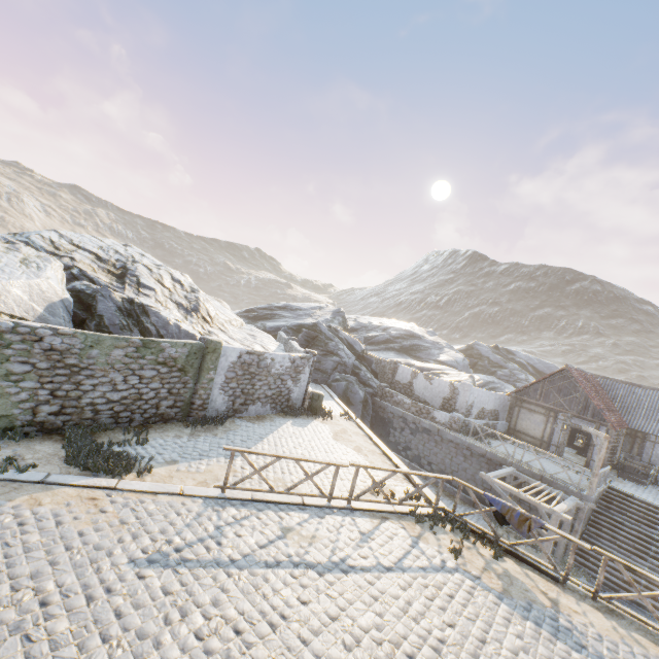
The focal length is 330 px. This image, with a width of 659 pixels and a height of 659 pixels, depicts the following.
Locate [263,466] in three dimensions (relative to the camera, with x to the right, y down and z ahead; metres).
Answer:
(-1.74, 3.60, 8.63)

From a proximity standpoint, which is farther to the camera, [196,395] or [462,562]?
[196,395]

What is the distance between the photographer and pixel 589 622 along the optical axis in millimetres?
7211

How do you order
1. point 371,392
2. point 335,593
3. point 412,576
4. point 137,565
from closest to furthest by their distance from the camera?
1. point 137,565
2. point 335,593
3. point 412,576
4. point 371,392

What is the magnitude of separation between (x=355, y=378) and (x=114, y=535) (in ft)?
67.8

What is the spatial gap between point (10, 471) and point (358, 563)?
794 centimetres

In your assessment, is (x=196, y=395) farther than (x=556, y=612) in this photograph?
Yes

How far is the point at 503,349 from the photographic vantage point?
43469 mm

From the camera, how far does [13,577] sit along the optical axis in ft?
16.6

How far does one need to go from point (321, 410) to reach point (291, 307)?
19.6 metres

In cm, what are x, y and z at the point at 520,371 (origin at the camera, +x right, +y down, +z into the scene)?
(2306, 503, 3978)

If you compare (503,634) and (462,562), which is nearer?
(503,634)

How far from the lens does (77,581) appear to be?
17.2 ft

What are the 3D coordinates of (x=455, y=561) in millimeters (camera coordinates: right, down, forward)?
(3113, 5731, 8133)

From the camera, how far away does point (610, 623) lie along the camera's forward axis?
24.1ft

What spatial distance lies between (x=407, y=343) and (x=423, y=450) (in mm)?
16669

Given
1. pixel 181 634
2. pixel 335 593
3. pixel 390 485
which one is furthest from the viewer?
pixel 390 485

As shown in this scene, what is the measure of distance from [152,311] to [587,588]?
53.5 ft

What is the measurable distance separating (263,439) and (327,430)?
377cm

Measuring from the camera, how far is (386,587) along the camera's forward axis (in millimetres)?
6742

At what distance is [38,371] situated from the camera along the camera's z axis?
8797 mm

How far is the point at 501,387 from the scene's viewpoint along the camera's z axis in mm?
34656

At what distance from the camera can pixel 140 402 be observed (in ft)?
36.0
